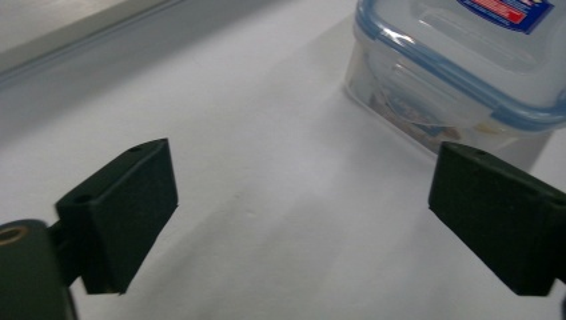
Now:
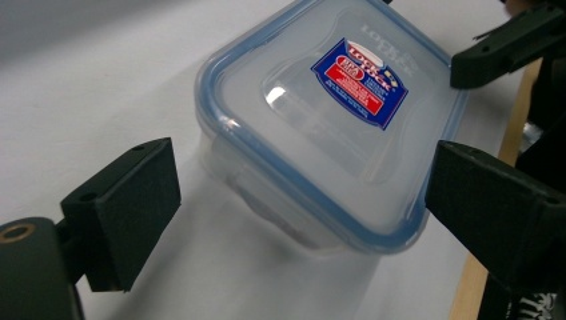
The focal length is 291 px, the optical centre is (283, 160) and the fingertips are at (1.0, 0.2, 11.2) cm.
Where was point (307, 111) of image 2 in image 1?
[451, 20]
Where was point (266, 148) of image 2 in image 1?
[417, 44]
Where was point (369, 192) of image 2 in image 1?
[519, 79]
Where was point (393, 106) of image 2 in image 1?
[536, 17]
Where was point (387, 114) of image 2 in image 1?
[531, 22]
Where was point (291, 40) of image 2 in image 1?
out of view
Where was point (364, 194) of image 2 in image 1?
[513, 80]
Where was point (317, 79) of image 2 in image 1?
[456, 0]
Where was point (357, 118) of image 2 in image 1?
[498, 25]
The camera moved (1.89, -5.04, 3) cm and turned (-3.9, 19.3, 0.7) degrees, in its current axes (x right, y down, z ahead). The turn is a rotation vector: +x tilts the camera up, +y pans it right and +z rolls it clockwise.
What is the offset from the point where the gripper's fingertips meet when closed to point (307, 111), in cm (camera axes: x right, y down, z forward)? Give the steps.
In image 1: (451, 20)
Lens distortion: small
With the camera's turn undone = (451, 20) rotated by (3.9, -19.3, -0.7) degrees = (340, 12)
Shift in y = 12 - 111 = -99 px
Pixels from centre = 12 - 160 = -148 px
Depth = (focal length × move down - pixels from centre × move ahead) / shift = (291 × (-5.04) - (-148) × 3) / (-99) = (-1466.64 - (-444)) / (-99) = -1022.64 / (-99) = 10.3 cm
Right of the camera = (x - centre x) × depth / focal length = (307 - 283) × 10.3 / 291 = 0.8 cm
Down from the camera = (y - centre y) × depth / focal length = (111 - 160) × 10.3 / 291 = -1.7 cm
From the fingertips = (right, down, depth) - fingertips = (0.8, -1.7, 10.3) - (1.0, 0.2, 11.2) = (-0.2, -1.9, -0.9) cm
Is that point where the fingertips would close? no
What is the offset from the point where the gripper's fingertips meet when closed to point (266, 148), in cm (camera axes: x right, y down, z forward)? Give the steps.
In image 1: (417, 44)
Lens distortion: small
With the camera's turn undone = (417, 44) rotated by (3.9, -19.3, -0.7) degrees = (311, 31)
Shift in y = 31 - 148 = -117 px
Pixels from centre = 31 - 160 = -129 px
Depth = (focal length × move down - pixels from centre × move ahead) / shift = (291 × (-5.04) - (-129) × 3) / (-117) = (-1466.64 - (-387)) / (-117) = -1079.64 / (-117) = 9.2 cm
Right of the camera = (x - centre x) × depth / focal length = (266 - 283) × 9.2 / 291 = -0.5 cm
Down from the camera = (y - centre y) × depth / focal length = (148 - 160) × 9.2 / 291 = -0.4 cm
From the fingertips = (right, down, depth) - fingertips = (-0.5, -0.4, 9.2) - (1.0, 0.2, 11.2) = (-1.5, -0.6, -2.0) cm
Is that point where the fingertips would close? maybe
